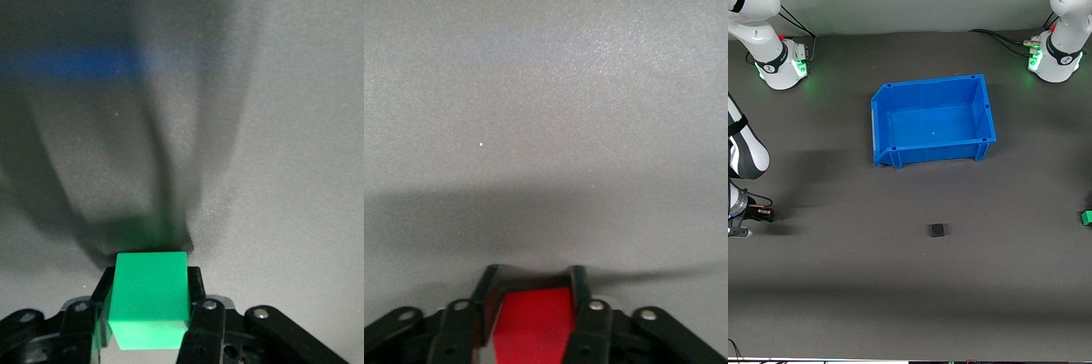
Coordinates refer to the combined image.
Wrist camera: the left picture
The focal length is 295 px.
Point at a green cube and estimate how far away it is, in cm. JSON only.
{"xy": [150, 300], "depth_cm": 13.1}
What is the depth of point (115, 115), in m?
0.10
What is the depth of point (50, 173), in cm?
10.9
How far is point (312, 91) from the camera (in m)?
0.10
